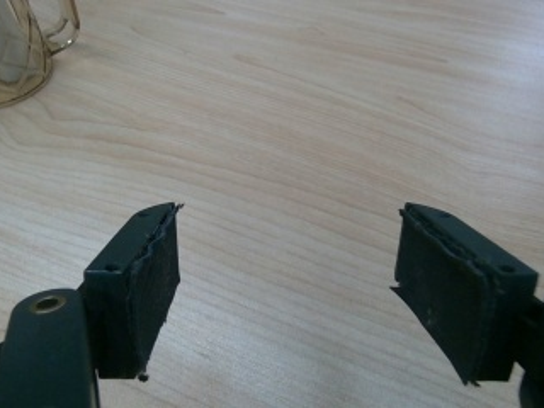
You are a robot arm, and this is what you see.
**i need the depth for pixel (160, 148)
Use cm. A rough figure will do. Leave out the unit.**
21

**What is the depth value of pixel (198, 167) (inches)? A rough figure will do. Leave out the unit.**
8

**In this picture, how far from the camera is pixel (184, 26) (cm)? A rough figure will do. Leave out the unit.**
29

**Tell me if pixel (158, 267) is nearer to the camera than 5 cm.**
No

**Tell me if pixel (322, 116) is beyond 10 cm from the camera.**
Yes

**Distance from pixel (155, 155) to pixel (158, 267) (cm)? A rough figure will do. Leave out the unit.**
13

